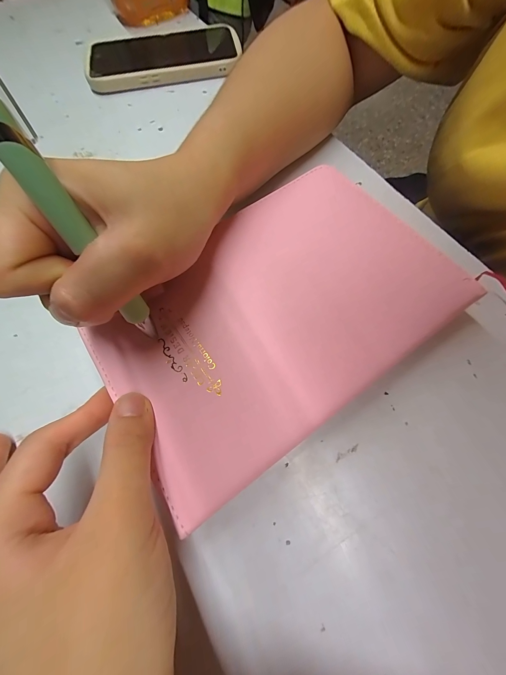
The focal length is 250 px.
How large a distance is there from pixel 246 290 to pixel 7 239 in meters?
0.107

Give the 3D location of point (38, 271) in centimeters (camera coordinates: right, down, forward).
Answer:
(-8.2, -2.5, 9.6)

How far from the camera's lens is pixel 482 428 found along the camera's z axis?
0.140 meters

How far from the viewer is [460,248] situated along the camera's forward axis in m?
0.186

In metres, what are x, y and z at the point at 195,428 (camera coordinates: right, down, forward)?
(-0.029, 0.045, 0.126)

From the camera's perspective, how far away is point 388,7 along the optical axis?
0.553ft

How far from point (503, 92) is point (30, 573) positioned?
31.2cm

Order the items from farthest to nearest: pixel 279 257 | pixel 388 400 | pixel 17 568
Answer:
pixel 279 257, pixel 388 400, pixel 17 568

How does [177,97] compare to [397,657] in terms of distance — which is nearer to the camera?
[397,657]

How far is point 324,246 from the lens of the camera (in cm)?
17.7

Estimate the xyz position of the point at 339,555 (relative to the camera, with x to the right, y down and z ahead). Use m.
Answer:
(0.043, 0.108, 0.125)

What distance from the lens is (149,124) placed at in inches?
9.89

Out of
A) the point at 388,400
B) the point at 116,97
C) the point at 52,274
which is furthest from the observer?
the point at 116,97

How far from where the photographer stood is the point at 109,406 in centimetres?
13.1

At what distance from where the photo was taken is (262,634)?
10.8cm

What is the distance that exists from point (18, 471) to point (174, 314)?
0.307 feet

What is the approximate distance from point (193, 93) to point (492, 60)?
25.7 centimetres

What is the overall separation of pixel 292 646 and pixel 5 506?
0.421 ft

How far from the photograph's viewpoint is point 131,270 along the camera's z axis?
9.9 cm

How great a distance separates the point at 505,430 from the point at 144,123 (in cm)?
38.0

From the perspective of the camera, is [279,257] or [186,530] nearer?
[186,530]

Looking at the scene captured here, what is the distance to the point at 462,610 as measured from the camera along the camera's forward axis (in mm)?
119

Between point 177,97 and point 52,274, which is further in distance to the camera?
point 177,97
